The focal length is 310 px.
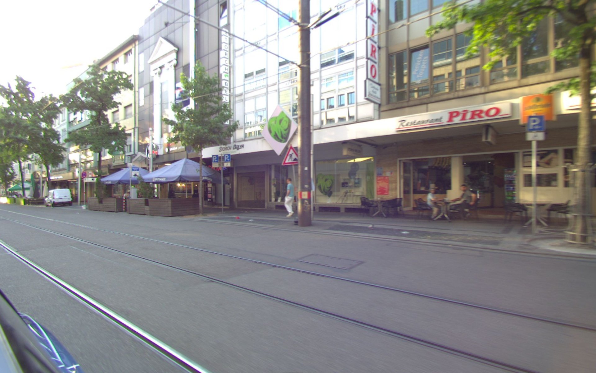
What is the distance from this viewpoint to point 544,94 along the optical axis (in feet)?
28.2

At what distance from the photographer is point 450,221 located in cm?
1158

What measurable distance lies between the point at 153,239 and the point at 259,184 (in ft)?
45.7

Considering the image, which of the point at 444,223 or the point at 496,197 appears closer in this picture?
the point at 444,223

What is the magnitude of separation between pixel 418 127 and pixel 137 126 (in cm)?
2942

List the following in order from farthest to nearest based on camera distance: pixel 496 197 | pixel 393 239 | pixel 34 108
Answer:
pixel 34 108
pixel 496 197
pixel 393 239

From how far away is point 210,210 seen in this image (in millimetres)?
21673

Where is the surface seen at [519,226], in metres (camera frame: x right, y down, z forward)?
(7.30, 1.28, 9.98)

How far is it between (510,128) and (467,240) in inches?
205

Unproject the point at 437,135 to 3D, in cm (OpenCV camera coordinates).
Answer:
(582, -198, 1252)

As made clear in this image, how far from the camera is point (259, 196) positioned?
2355 centimetres

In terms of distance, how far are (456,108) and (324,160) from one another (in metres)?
7.81

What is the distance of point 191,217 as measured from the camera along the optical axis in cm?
1712

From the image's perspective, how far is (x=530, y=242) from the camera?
7494 millimetres

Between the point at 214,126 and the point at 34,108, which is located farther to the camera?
the point at 34,108

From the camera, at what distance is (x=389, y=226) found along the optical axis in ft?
35.8

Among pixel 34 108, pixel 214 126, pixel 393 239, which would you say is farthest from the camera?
pixel 34 108

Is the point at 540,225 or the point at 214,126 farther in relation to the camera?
the point at 214,126

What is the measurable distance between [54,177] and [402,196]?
4680 centimetres

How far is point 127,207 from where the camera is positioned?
73.7ft

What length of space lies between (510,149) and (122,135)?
28.3 m

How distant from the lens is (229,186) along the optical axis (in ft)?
75.2

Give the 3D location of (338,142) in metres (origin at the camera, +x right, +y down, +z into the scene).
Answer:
(2.09, -1.91, 14.22)
